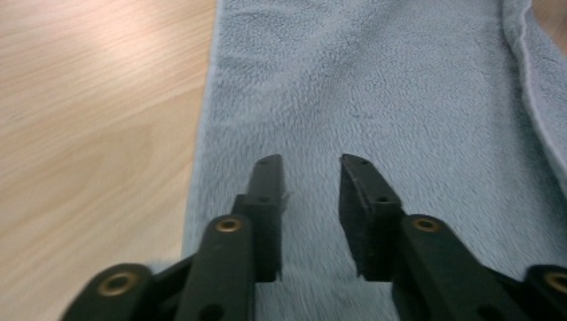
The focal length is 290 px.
Query: Where along the depth axis is the point at (x=153, y=151), counting from the camera? Measure in cm. Reply in plain English.
Result: Approximately 15.6 cm.
Query: Could you estimate how much farther the point at (x=193, y=43) is from the camera than the point at (x=232, y=165)? Measure in cm. Reply in plain English.
Result: About 6.1 cm.
Query: I need to know: is the point at (x=125, y=236) nearer the camera than the point at (x=261, y=32) is? (yes/no)
Result: Yes
Query: Okay, the point at (x=523, y=139) versus the point at (x=134, y=182): which one's closer to the camera? Reply in plain English.
Result: It looks like the point at (x=134, y=182) is nearer.
Query: how far is it the point at (x=523, y=139) to the point at (x=153, y=151)
Measure in cm. Reply in plain English.
Result: They're about 22.4 cm apart.
